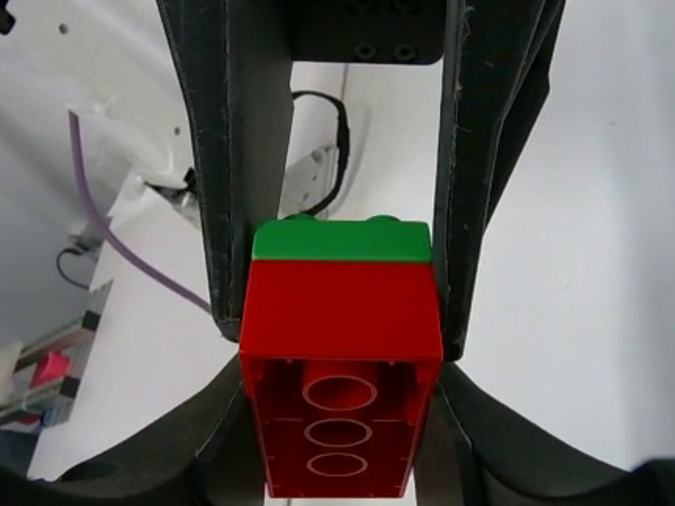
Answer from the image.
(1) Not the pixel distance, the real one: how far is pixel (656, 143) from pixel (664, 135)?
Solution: 0.3in.
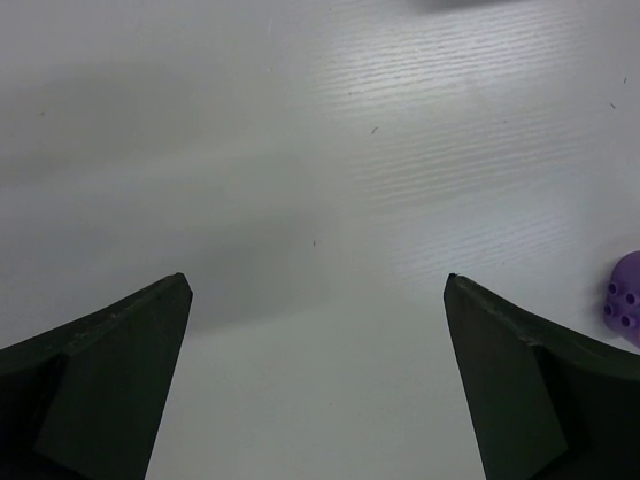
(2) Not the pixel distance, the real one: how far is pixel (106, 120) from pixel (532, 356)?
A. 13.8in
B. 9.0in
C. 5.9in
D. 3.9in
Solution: B
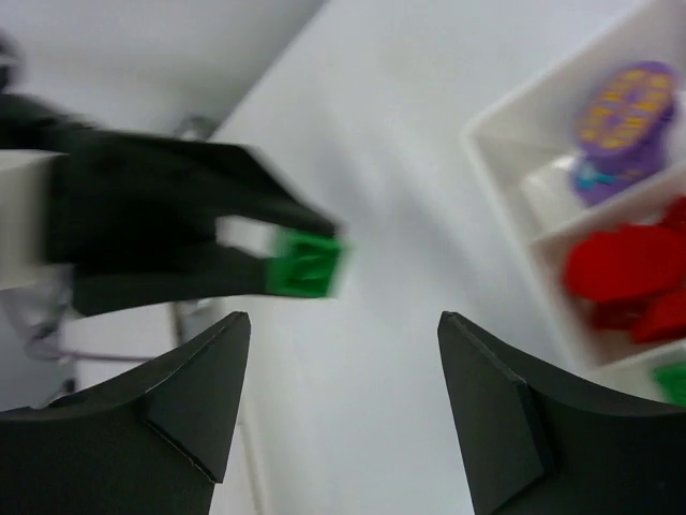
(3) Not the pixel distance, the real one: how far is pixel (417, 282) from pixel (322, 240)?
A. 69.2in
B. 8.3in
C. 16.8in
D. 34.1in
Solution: B
